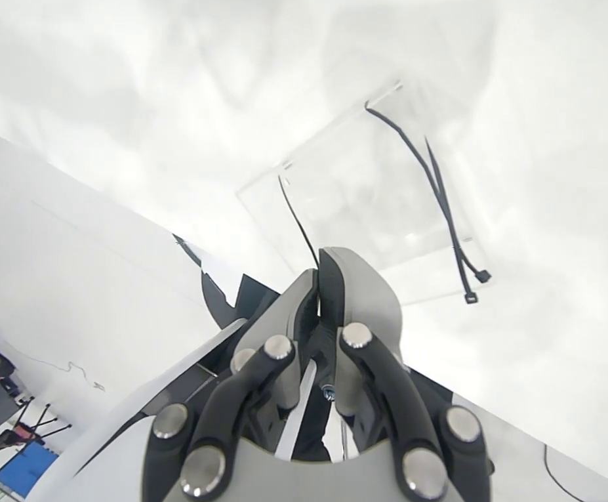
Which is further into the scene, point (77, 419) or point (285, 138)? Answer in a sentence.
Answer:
When point (77, 419) and point (285, 138) are compared by camera distance, the farther is point (77, 419).
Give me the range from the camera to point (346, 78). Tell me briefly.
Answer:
The distance from the camera to point (346, 78) is 14.5 cm.
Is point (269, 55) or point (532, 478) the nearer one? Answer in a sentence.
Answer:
From the camera's viewpoint, the closer of point (269, 55) and point (532, 478) is point (269, 55).
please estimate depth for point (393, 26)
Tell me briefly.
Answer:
The depth at point (393, 26) is 12.8 cm.
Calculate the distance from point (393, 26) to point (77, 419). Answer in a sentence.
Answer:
A straight line from point (393, 26) to point (77, 419) would be 553.2 cm long.
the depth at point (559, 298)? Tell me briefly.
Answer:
The z-distance from the camera to point (559, 298) is 15.1 cm.
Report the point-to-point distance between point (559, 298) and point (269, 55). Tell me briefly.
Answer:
The estimated distance from point (269, 55) to point (559, 298) is 20.1 cm.
